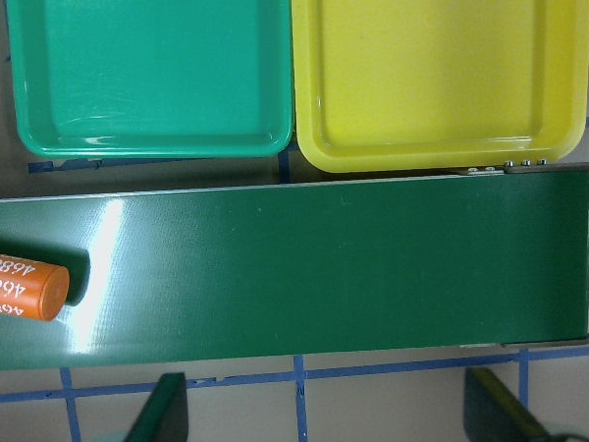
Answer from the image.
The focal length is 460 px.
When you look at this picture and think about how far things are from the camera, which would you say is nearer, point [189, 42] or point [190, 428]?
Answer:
point [189, 42]
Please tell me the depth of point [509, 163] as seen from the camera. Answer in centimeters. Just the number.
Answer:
39
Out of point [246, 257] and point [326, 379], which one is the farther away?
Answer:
point [326, 379]
